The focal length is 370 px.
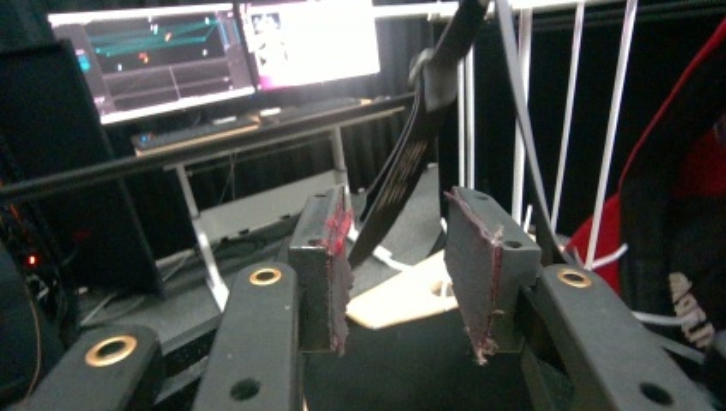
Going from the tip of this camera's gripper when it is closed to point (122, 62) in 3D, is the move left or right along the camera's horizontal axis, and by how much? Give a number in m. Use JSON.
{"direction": "left", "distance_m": 0.837}

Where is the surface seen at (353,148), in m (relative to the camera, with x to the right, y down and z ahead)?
(-0.052, -0.377, 2.449)

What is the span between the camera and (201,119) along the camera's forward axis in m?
1.484

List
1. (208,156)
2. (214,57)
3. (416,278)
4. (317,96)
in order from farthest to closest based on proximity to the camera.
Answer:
(317,96), (214,57), (208,156), (416,278)

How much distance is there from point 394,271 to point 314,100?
935mm

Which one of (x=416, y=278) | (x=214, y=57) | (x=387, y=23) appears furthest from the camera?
(x=387, y=23)

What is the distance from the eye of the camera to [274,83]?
5.226 ft

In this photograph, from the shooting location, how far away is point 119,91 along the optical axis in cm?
128.5

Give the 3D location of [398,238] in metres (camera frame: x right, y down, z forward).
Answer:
(0.196, 0.180, 2.000)

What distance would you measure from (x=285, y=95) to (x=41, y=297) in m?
1.238

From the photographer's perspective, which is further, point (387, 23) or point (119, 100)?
point (387, 23)

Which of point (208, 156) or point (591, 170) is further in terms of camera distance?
point (591, 170)

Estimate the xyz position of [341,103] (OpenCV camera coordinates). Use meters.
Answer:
(-0.086, -0.437, 1.595)

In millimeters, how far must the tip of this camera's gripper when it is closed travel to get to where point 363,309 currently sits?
499

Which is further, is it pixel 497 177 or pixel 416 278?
pixel 497 177

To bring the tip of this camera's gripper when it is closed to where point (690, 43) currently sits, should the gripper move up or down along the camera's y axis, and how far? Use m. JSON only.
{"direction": "up", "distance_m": 0.442}

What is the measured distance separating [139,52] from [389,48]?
151.7cm

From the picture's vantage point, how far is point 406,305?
583mm

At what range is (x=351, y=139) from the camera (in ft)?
7.943

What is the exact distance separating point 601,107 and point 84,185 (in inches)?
60.88

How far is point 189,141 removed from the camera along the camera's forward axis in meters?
1.249

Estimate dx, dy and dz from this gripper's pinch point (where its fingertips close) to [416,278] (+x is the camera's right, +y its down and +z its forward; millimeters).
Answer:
(86, 121, 535)

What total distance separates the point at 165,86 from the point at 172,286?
94.7cm

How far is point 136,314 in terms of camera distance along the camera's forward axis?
161.0cm

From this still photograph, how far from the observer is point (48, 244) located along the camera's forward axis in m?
1.553

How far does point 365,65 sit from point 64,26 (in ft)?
3.719

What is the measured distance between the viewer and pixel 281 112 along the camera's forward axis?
5.309ft
